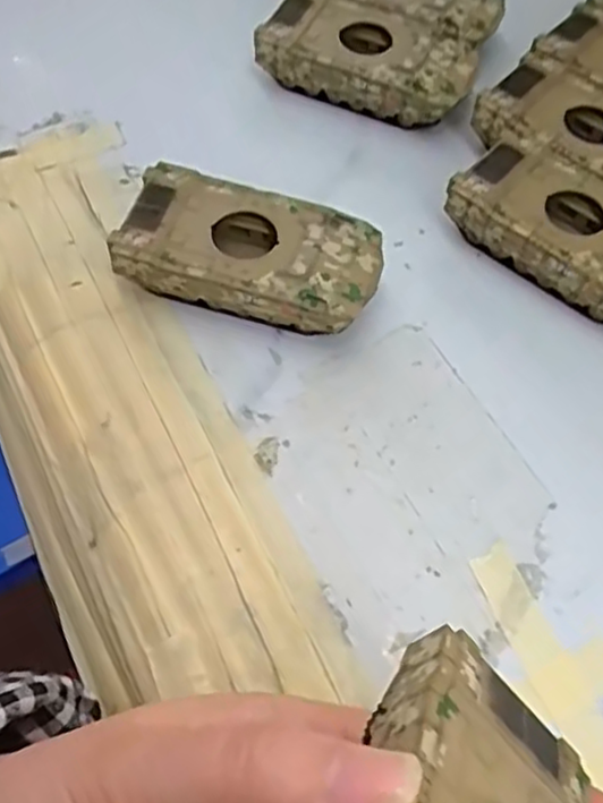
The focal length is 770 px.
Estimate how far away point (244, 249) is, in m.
0.286
